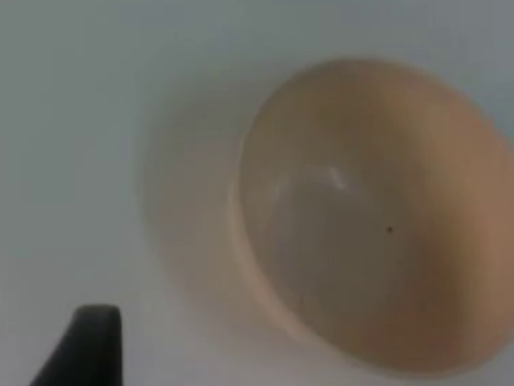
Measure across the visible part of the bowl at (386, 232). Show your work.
Real span ~ 13.8 cm
Opposite edges: (344, 353), (435, 78)
Span in the image = sqrt((435 - 344)**2 + (353 - 78)**2) = 290 px
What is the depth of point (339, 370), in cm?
41.1
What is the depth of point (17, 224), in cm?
40.4
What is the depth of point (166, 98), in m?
0.450
